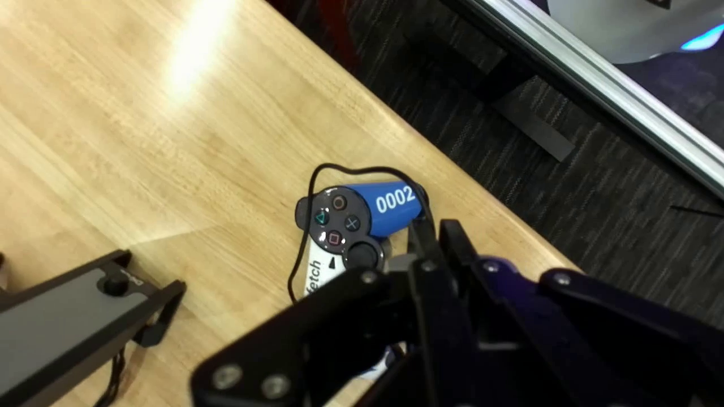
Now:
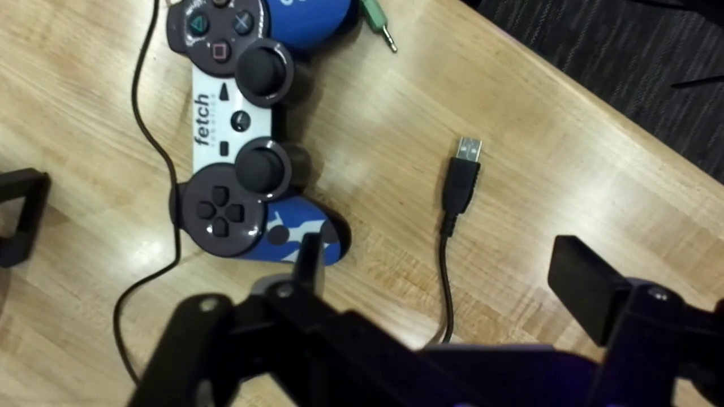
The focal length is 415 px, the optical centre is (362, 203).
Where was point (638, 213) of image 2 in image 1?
hidden
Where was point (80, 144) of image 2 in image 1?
[211, 265]
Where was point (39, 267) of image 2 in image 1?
[168, 349]
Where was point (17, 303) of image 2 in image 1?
[147, 373]
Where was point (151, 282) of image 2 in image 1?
hidden
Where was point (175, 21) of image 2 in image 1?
[304, 210]
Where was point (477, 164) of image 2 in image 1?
hidden
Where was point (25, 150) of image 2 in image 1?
[171, 263]
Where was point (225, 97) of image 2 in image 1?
[332, 266]
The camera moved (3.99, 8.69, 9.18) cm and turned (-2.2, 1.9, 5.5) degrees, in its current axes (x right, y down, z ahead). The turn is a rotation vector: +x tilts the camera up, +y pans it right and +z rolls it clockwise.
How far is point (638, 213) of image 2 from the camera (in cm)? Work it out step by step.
Same point in image 1: hidden, so can't triangulate
Depth ≈ 23.7 cm
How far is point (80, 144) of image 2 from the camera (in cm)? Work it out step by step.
Same point in image 1: (211, 265)
Lens distortion: small
Without the rotation = (211, 265) rotated by (2.2, -1.9, -5.5) degrees = (202, 264)
Shift in x = 202 − 80 = 122 px
Pixels from centre = 202 − 362 = -160 px
Depth = (focal length × move right − pixels from centre × move ahead) ÷ shift = (415 × 3.99 − (-160) × 9.18) ÷ 122 = (1655.85 − (-1468.8)) ÷ 122 = 3124.65 ÷ 122 = 25.6 cm
